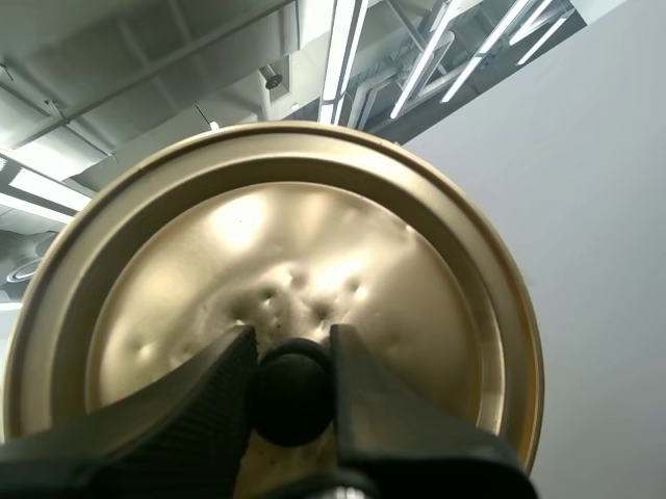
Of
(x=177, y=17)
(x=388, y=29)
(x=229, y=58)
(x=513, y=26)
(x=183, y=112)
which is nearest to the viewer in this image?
(x=177, y=17)

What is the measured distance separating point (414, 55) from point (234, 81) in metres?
1.721

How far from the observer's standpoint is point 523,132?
0.489 m

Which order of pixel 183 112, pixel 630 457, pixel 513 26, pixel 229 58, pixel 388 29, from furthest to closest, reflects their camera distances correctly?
pixel 513 26 → pixel 388 29 → pixel 183 112 → pixel 229 58 → pixel 630 457

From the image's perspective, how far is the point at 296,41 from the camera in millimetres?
2388

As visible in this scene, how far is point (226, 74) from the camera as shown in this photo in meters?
2.301

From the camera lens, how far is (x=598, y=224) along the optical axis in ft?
1.588

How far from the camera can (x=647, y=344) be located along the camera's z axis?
47.4 cm

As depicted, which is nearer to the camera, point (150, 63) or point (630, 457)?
point (630, 457)

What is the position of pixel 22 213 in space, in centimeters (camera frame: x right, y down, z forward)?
(-186.6, -20.5, 234.9)

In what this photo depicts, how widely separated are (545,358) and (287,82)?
8.869 ft

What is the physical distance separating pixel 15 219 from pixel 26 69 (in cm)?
109.5

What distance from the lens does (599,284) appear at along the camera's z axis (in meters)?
0.476

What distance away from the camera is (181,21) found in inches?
74.76

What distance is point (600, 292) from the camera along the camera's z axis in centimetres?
47.5

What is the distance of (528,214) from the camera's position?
1.565 feet

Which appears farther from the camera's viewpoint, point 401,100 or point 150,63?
point 401,100

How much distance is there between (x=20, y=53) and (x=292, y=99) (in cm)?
162.7

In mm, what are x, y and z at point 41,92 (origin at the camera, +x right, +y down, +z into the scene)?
(-1378, -722, 1844)

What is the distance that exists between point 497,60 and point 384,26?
139.6 centimetres

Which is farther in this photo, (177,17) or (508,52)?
(508,52)

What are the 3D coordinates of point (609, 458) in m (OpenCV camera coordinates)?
(0.306, 0.240, 0.456)

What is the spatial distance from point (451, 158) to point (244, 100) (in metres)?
2.529
